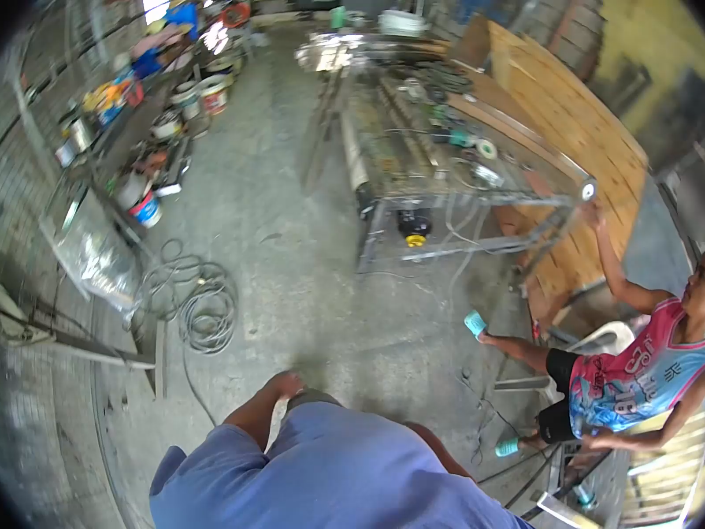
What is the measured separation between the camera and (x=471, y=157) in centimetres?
99.2

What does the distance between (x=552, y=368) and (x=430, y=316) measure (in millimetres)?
770

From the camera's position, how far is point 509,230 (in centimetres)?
180.1

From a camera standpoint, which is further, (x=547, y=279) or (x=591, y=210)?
(x=547, y=279)

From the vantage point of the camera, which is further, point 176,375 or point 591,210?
point 176,375

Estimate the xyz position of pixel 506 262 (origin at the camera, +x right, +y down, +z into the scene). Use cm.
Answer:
(105.5, -1.5, 165.1)

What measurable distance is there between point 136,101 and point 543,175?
224.2 centimetres

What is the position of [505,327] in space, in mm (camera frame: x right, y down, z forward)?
(963, 396, 1482)

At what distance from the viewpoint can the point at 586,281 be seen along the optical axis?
1228 millimetres

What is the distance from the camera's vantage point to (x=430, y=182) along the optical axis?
0.878 meters

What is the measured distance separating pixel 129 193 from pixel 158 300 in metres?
0.686

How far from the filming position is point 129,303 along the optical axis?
3.821ft

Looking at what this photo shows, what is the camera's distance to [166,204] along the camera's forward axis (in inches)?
61.32

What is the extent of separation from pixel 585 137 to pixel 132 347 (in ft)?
10.399

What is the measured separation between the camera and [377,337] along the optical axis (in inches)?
55.63

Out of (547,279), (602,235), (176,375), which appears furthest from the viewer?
(547,279)

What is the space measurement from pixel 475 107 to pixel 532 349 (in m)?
1.269

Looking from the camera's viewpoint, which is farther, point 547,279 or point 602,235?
point 547,279

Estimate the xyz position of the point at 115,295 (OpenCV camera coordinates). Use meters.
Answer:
(-1.397, 0.175, 1.135)

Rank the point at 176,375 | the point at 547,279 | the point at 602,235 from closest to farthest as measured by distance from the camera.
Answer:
the point at 602,235, the point at 176,375, the point at 547,279

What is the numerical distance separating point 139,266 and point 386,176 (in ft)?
4.894

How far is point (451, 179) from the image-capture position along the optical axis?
2.959ft

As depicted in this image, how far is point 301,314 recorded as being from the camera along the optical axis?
4.578 feet
